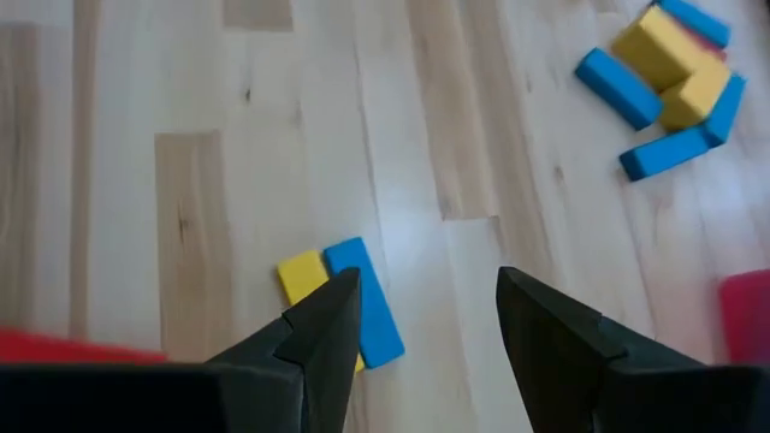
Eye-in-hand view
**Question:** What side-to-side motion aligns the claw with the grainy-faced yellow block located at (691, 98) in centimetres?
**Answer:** Right: 23.0 cm.

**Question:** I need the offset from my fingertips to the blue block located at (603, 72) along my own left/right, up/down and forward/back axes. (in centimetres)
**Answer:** Right: 16.2 cm, then up: 5.6 cm, then forward: 24.0 cm.

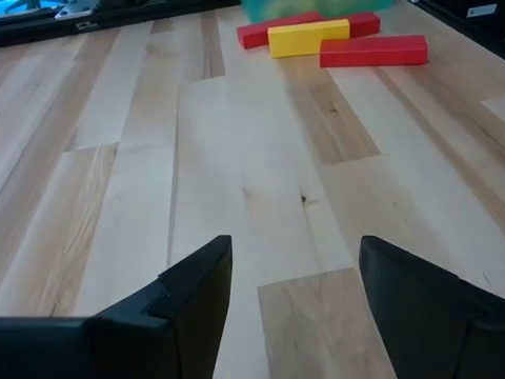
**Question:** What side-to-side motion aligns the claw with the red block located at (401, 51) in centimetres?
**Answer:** Right: 10.2 cm.

